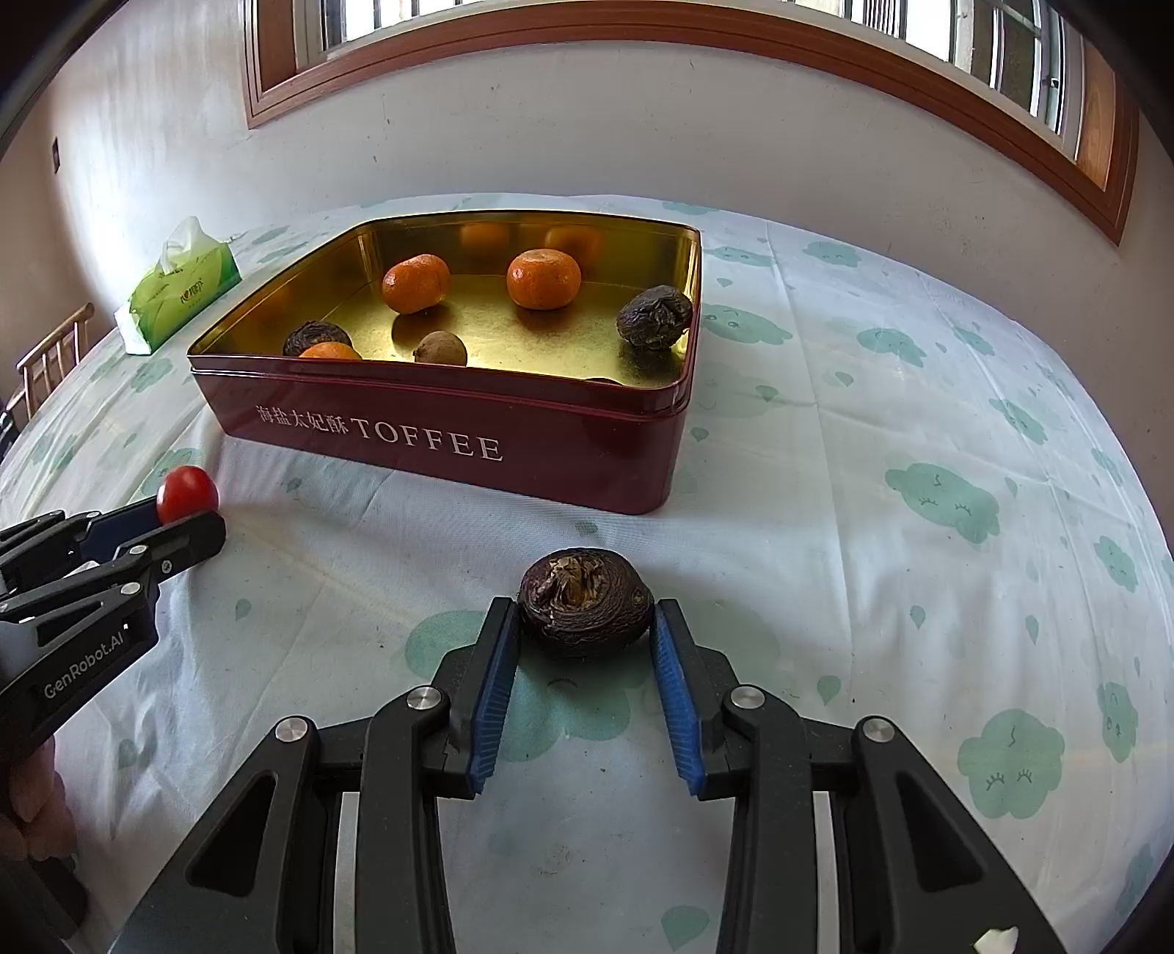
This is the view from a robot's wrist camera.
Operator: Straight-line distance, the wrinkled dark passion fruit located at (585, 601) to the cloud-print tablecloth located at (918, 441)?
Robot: 19.3cm
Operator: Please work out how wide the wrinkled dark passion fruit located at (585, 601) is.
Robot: 3.2cm
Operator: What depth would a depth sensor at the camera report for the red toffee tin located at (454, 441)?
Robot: 14.6cm
